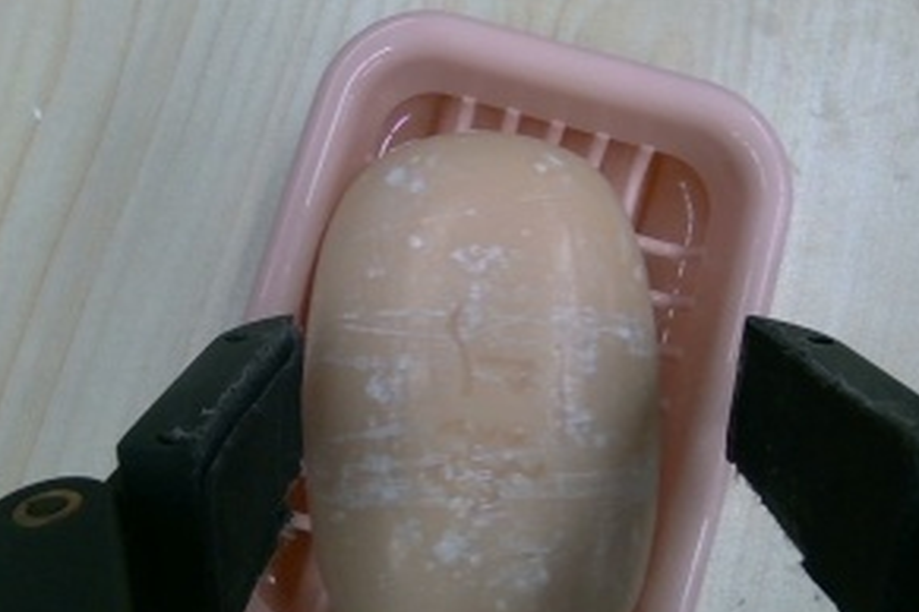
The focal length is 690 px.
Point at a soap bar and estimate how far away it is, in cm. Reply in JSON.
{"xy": [484, 345], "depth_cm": 10.1}
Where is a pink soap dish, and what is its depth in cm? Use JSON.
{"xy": [437, 74], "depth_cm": 12.3}
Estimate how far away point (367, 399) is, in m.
0.103
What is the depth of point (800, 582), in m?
0.143
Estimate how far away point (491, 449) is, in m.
0.100
